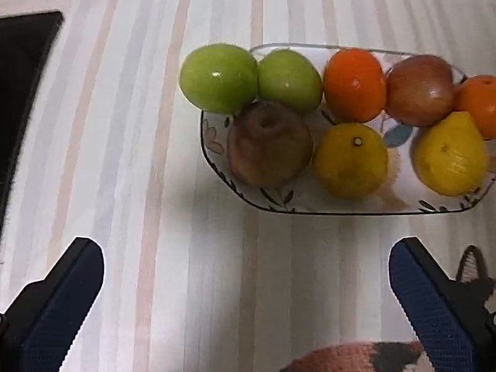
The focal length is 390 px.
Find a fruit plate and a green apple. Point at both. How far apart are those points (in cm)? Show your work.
Fruit plate: pixel (403, 194), depth ≈ 30.3 cm
Green apple: pixel (218, 78), depth ≈ 28.2 cm
Difference in the image plane ≈ 17.9 cm
Depth difference = 30.3 - 28.2 = 2.1 cm
Straight-line distance = sqrt(difference in the image plane^2 + depth difference^2) = sqrt(17.9^2 + 2.1^2) = 18.0 cm
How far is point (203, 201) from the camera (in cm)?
31.5
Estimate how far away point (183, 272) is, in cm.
28.9
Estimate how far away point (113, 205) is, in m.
0.313
